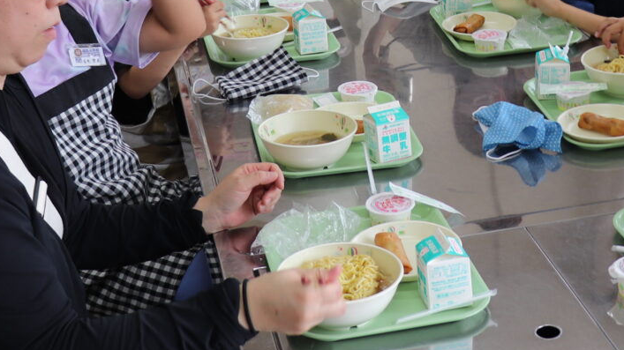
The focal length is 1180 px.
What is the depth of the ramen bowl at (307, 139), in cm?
193.8
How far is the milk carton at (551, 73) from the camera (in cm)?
212.7
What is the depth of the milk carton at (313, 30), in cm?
240.0
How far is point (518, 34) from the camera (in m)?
2.400
